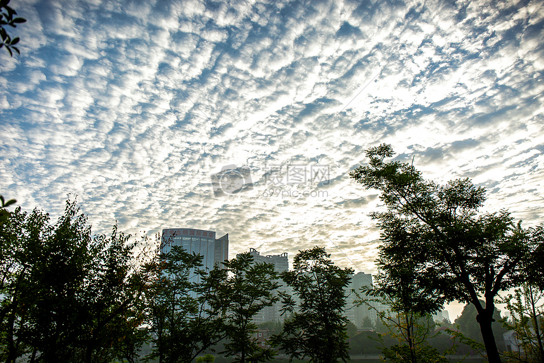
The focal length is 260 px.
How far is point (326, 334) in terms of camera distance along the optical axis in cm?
1739

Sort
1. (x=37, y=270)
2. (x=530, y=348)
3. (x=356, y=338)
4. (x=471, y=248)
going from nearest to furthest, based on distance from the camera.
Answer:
1. (x=37, y=270)
2. (x=471, y=248)
3. (x=530, y=348)
4. (x=356, y=338)

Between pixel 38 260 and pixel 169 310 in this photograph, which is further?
pixel 169 310

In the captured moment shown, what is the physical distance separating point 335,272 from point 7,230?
730 inches

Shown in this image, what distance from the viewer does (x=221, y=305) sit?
1731cm

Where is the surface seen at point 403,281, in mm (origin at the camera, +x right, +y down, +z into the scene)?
(6490, 4942, 12961)

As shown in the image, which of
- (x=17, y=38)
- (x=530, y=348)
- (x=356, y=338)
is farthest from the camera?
(x=356, y=338)

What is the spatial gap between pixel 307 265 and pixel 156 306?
10.6 metres

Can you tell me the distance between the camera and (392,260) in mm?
14156

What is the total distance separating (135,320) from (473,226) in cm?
1630

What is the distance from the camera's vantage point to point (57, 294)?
9.99 meters

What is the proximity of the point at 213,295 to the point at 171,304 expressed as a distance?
2.64 metres

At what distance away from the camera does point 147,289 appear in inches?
466

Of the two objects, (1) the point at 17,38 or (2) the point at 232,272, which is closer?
(1) the point at 17,38

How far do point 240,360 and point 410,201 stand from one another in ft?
48.0

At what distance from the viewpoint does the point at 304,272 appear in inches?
794

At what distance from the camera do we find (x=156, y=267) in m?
12.6

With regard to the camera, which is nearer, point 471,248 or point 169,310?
point 471,248

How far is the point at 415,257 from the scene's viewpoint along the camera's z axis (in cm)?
1352

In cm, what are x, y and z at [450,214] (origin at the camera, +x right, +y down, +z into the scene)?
(971, 179, 1429)

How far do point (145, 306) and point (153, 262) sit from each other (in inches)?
74.9

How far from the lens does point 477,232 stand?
12055 mm

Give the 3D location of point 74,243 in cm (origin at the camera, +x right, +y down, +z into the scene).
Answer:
(-827, 259, 1097)
